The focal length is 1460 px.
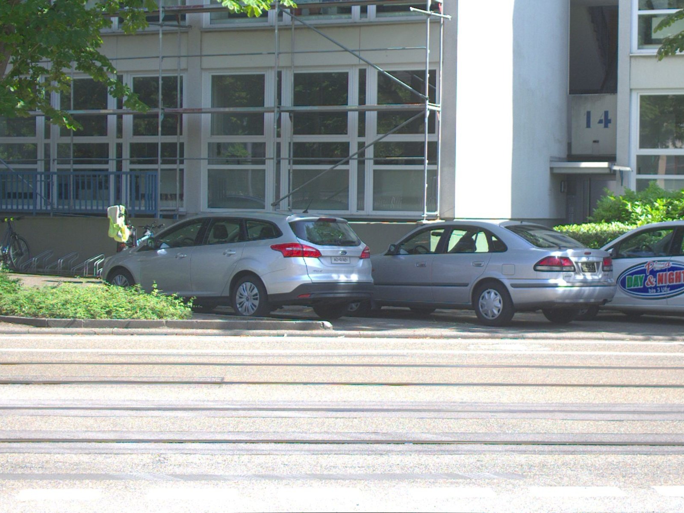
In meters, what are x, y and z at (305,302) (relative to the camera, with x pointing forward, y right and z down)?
(19.11, -0.48, 0.60)

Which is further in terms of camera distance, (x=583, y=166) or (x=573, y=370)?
(x=583, y=166)

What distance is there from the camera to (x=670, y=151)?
1302 inches

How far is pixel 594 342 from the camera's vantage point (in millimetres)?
17972

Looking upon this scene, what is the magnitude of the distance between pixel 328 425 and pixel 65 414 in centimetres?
193

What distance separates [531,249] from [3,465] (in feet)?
38.0

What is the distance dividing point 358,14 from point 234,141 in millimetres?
4134

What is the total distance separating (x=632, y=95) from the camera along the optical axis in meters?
33.3

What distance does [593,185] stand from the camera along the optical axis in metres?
34.6

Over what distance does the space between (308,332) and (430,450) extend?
8.61 m

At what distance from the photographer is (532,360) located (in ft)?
49.5

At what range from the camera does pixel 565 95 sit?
3358 centimetres

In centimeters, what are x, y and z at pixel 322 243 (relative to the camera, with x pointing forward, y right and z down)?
(1946, -25, -18)

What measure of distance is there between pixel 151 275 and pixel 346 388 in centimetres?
890

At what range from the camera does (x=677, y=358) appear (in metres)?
15.6

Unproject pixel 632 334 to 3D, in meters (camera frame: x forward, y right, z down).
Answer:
(19.04, 3.77, 1.01)

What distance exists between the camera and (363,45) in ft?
93.0

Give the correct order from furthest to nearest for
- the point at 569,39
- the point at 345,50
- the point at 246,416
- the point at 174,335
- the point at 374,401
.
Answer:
the point at 569,39, the point at 345,50, the point at 174,335, the point at 374,401, the point at 246,416

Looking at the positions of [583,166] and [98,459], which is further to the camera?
[583,166]

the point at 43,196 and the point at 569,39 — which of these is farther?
the point at 569,39

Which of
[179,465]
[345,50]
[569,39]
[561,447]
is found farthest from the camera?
[569,39]

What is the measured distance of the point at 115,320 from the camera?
18033 millimetres

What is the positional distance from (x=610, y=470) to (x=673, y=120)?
28.4 m
